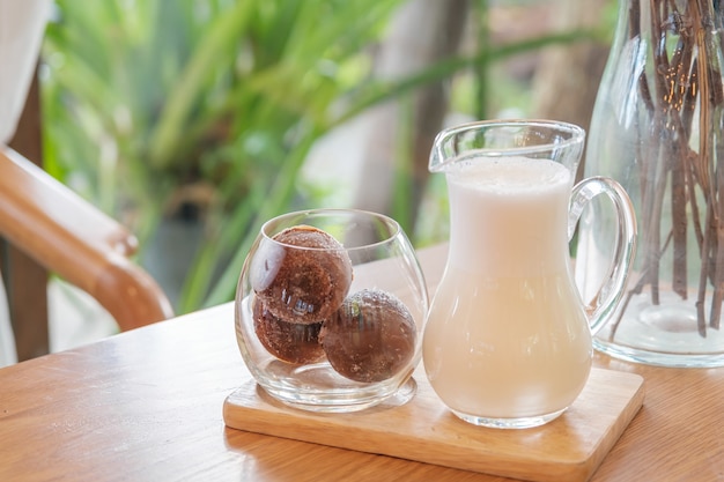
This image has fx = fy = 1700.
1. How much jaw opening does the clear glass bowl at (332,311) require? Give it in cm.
Roughly 9.8 centimeters.
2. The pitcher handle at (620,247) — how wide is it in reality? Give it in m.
Around 0.035 meters, I'd say.
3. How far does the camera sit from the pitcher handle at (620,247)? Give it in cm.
The camera is 90.5 centimeters from the pitcher handle at (620,247).
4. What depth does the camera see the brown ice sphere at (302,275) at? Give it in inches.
Approximately 33.2 inches.
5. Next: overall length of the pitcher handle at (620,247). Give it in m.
0.079 meters or so.
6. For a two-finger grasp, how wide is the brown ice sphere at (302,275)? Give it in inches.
1.9 inches
